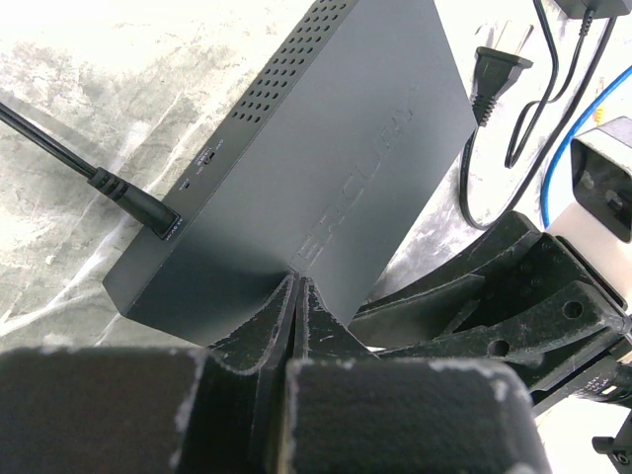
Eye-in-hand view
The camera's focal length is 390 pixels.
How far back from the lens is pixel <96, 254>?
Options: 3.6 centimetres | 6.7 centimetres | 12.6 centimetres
12.6 centimetres
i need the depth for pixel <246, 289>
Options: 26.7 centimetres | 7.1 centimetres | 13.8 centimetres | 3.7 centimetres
13.8 centimetres
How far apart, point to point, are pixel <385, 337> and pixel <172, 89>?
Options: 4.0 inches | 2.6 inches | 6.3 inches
6.3 inches
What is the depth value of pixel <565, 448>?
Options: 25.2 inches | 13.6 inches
25.2 inches
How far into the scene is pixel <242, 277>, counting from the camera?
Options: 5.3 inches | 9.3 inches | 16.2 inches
5.3 inches
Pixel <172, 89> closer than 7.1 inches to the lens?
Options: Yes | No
Yes
